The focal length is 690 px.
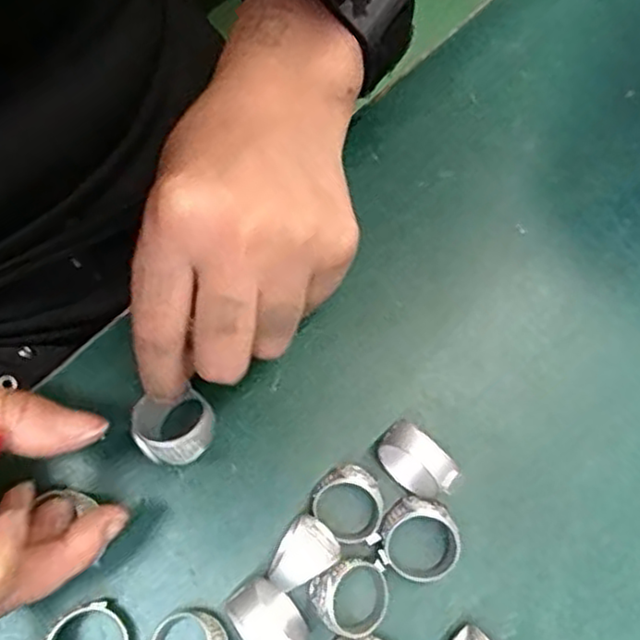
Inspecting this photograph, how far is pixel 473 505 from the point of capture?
246 mm

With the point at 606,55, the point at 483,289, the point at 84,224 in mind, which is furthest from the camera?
the point at 84,224

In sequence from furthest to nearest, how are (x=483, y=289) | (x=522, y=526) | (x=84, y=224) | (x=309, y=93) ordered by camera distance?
(x=84, y=224), (x=483, y=289), (x=522, y=526), (x=309, y=93)

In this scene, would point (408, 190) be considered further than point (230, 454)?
Yes

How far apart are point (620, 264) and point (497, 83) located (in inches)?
3.66

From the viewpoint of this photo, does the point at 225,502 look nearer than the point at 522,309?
Yes

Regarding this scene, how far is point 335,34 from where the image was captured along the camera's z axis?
0.226 metres

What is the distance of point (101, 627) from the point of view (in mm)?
228

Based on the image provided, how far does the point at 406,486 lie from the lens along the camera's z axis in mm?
242

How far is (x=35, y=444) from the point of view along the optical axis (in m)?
0.189

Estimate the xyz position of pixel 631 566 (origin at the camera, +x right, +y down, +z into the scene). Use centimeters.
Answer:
(11.0, 8.7, 24.3)

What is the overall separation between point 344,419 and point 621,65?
199 mm

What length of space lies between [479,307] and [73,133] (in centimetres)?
20.3

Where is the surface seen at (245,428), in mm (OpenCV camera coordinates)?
(-27, 39, 249)

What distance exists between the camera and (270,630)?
0.207 meters

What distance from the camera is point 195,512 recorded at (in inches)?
9.47

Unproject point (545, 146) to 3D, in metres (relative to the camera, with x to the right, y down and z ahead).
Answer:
(0.095, -0.073, 0.289)

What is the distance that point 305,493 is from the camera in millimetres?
244

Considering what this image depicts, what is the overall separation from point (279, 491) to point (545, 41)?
0.733 feet

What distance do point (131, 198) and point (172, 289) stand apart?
0.185 metres

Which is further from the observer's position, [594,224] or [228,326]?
[594,224]

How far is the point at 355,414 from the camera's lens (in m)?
0.253
